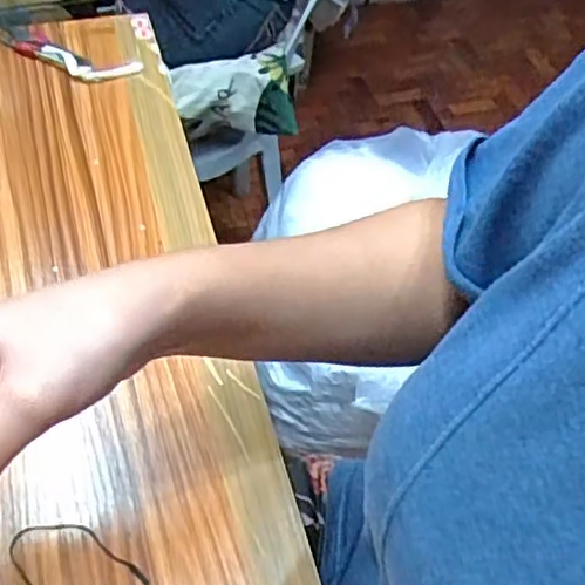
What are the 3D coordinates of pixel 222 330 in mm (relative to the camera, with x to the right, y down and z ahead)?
(-31, 17, 303)

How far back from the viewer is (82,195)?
52.9cm

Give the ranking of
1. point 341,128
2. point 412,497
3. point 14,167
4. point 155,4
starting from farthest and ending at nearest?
point 341,128
point 155,4
point 14,167
point 412,497

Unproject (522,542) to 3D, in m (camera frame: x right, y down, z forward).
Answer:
(0.068, 0.075, 0.211)

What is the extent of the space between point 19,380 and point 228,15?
90.2 cm

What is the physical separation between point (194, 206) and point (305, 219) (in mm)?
583

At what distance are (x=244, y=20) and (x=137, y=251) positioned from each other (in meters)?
0.68

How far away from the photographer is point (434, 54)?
230.9 cm

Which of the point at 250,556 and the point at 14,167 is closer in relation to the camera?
the point at 250,556

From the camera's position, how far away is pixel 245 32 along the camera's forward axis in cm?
109.8

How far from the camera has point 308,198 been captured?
3.613 ft

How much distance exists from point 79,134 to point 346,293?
0.32m

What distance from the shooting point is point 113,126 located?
22.46 inches

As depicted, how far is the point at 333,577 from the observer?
0.44 metres

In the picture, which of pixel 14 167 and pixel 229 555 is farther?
pixel 14 167

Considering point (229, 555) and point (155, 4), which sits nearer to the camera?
point (229, 555)

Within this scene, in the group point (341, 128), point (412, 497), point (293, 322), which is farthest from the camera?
point (341, 128)

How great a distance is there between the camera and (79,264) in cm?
49.3

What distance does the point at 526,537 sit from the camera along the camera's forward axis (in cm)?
21.0

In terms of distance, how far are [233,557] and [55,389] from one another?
0.17 metres

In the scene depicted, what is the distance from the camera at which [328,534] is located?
18.06 inches

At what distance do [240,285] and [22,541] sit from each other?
19.0 centimetres

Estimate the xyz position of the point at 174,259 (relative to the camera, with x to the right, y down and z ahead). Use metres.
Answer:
(-0.048, -0.013, 0.287)
